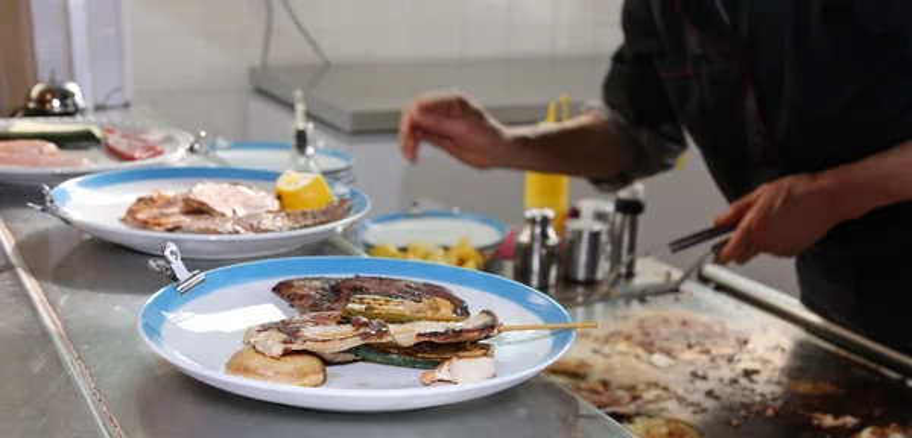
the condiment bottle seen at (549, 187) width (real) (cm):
7.0
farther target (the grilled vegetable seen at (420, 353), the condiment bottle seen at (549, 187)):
condiment bottle
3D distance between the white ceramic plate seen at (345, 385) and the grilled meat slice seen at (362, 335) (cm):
3.9
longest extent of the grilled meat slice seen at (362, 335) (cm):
18.3
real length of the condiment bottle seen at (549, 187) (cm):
20.5
